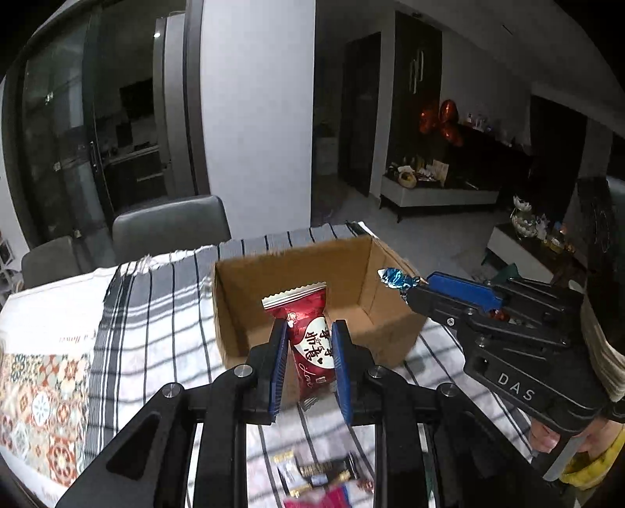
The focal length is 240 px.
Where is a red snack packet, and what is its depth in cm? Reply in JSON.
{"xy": [300, 306], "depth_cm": 12.3}
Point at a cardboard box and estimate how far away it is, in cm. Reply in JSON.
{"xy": [298, 265], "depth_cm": 32.3}
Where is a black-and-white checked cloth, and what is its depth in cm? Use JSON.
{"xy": [157, 328], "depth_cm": 37.0}
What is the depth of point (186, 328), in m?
0.377
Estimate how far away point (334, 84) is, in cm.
267.6
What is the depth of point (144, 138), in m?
2.440
